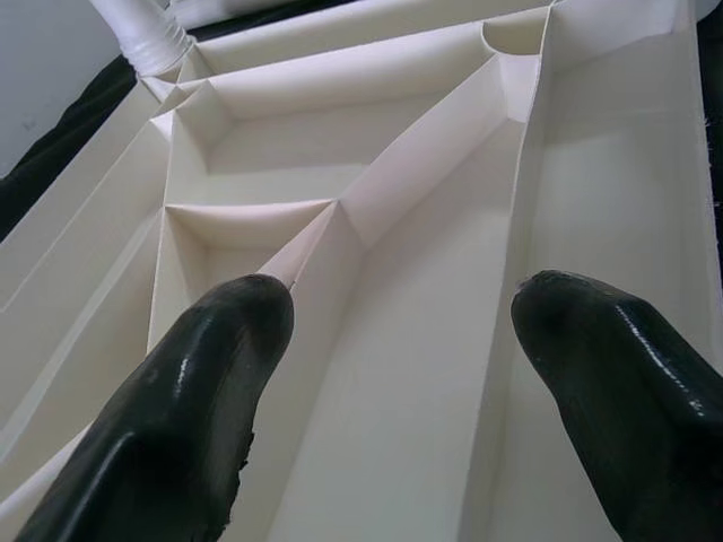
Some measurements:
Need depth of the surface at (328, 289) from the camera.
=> Roughly 0.165 metres
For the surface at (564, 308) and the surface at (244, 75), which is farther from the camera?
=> The surface at (244, 75)
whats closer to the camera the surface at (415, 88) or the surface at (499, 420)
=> The surface at (499, 420)
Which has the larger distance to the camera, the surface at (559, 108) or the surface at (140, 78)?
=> The surface at (140, 78)
